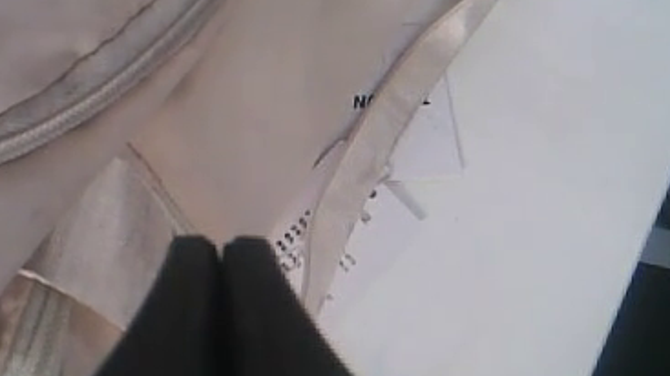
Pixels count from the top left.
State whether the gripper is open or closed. Closed, or nearly so.
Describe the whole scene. A pale pinkish-beige fabric item with seams, a curved zipper-like edge and a long thin strap fills the left and middle of the view. The strap crosses over a white surface with some black printing on it. Dark gripper fingers reach in from the bottom, and there is a dark area at the right edge.
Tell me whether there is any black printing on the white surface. Yes, there is some black printing on the white surface, partly hidden by the strap.
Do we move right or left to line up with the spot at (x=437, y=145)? Right
